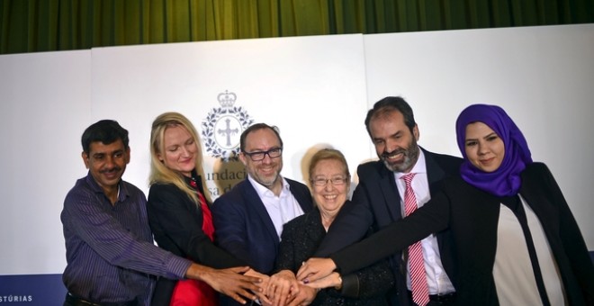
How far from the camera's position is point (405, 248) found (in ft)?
8.36

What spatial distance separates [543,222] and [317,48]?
1.69 metres

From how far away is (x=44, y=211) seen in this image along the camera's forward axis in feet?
10.4

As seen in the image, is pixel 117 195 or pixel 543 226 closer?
pixel 543 226

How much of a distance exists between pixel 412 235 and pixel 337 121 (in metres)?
0.97

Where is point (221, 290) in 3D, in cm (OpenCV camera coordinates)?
(-36, 66, 233)

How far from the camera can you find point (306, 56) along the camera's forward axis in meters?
3.14

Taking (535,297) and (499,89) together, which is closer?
(535,297)

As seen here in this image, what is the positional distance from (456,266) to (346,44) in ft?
5.01

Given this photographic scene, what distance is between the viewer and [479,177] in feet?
7.68

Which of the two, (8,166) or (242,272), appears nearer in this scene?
(242,272)

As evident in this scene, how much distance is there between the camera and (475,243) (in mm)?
2303

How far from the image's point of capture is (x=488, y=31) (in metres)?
3.19

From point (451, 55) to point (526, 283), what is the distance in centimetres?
154

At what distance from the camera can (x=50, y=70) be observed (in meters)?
3.27

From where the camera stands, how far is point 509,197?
91.6 inches

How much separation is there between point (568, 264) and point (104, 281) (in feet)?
7.47

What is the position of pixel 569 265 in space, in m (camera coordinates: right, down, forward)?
(1.27, 0.52, 2.24)

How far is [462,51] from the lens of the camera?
317cm

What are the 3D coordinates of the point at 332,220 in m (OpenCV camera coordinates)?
(0.18, 0.35, 2.47)

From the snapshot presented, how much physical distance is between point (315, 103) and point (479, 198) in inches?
47.7
